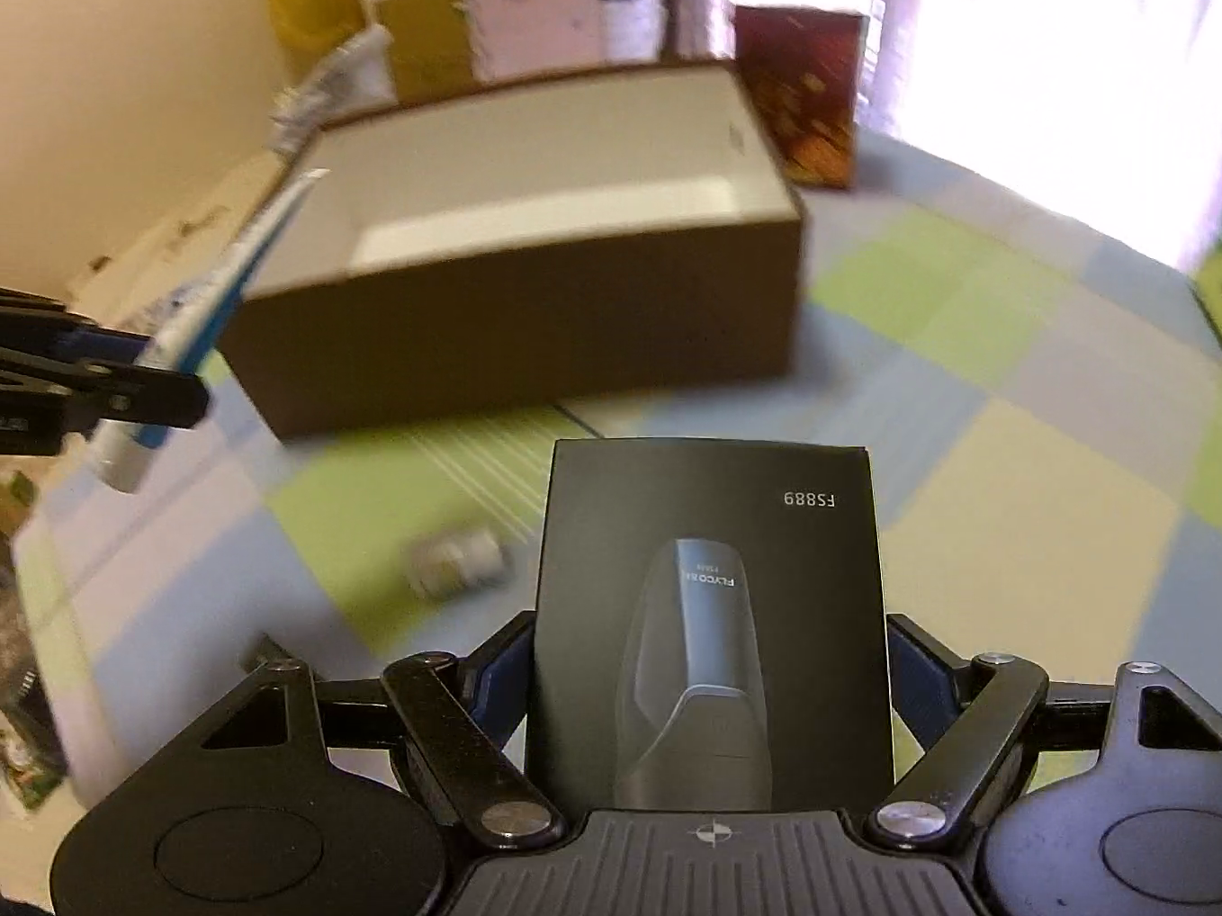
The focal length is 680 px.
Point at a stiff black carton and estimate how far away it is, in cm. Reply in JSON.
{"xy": [712, 667], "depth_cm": 12.0}
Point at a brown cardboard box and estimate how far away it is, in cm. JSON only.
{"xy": [526, 203], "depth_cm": 52.7}
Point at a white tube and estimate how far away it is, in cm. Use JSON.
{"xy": [197, 326], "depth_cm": 17.6}
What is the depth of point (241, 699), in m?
0.069
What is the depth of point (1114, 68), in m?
0.969
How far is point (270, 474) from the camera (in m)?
0.361
